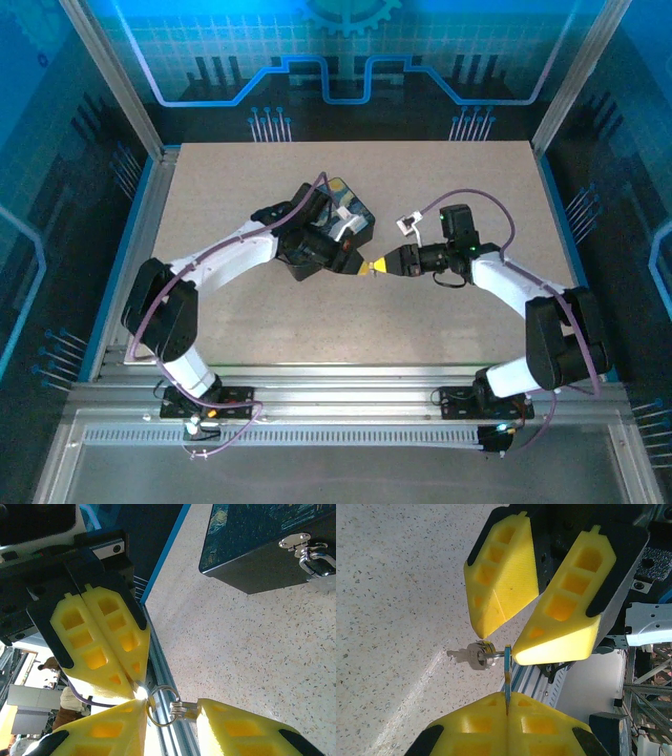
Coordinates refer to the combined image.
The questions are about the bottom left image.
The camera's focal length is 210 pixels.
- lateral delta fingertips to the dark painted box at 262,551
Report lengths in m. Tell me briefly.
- Best guess: 0.081 m right.
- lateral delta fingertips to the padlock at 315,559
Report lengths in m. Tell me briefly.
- Best guess: 0.120 m right.
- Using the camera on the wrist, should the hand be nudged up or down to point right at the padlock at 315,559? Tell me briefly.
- In the picture, up.
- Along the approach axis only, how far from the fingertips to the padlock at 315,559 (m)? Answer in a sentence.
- It's 0.111 m.
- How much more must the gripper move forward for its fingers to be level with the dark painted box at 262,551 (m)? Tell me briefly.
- Still 0.126 m.
